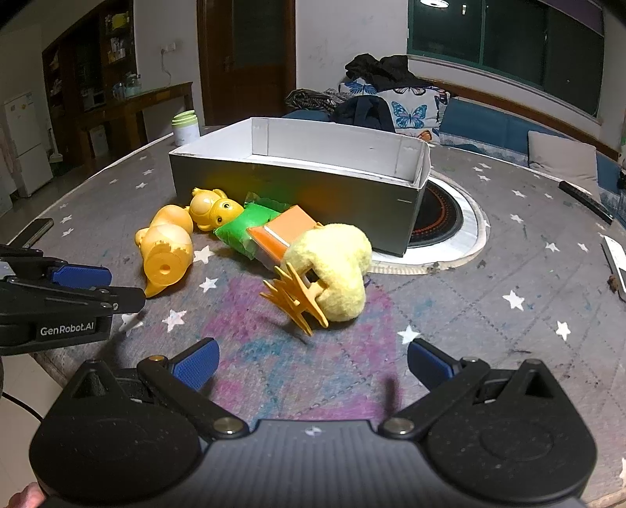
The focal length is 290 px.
Point to any counter, then give the depth in centimeters. If it isn't there, say "unknown". -> [469, 299], 22.1 cm
